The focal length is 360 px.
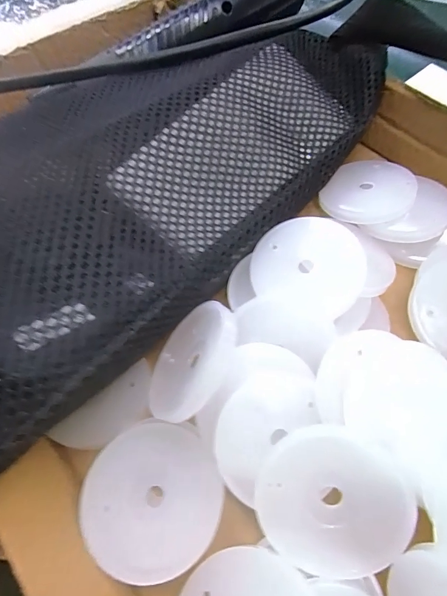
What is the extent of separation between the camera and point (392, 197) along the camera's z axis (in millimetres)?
197

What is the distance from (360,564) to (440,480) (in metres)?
0.040

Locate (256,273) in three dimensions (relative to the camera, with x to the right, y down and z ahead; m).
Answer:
(0.015, -0.011, 0.167)

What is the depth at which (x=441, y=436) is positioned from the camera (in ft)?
0.400

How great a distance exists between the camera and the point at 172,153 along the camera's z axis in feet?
0.571

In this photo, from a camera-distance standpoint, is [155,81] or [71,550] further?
[155,81]

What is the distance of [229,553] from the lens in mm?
128

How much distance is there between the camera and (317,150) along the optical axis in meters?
0.198

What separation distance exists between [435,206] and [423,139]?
4.7cm

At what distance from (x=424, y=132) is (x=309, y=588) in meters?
0.227

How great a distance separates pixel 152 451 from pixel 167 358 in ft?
0.123

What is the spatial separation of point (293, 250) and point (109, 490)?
12.8cm

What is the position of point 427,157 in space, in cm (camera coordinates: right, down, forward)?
(11.9, -8.2, 21.2)

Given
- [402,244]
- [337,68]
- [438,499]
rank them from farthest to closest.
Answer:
[337,68] → [402,244] → [438,499]

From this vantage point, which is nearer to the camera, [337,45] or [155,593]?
[155,593]

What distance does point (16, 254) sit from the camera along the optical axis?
14.5 cm

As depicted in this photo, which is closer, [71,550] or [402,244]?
[71,550]

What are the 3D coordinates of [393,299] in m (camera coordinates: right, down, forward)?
(0.087, 0.001, 0.184)

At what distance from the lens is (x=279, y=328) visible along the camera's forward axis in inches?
6.06

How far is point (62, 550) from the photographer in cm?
12.3

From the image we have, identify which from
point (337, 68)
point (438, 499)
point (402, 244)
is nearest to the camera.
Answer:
point (438, 499)

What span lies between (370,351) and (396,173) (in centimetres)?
11.8

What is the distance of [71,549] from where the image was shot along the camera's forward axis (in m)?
0.126
